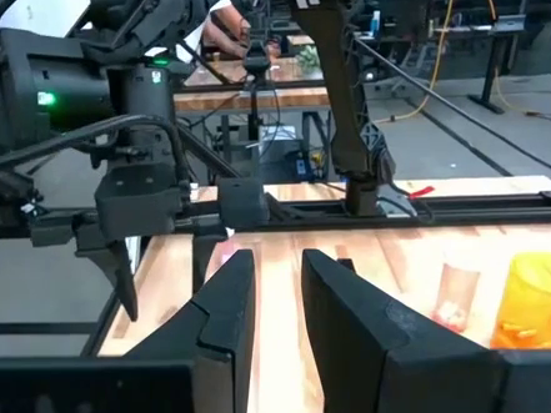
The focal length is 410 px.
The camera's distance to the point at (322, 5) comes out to 0.46 m.
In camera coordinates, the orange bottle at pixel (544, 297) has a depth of 0.24 m.
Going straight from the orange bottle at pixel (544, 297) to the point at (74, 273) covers 2.18 m.
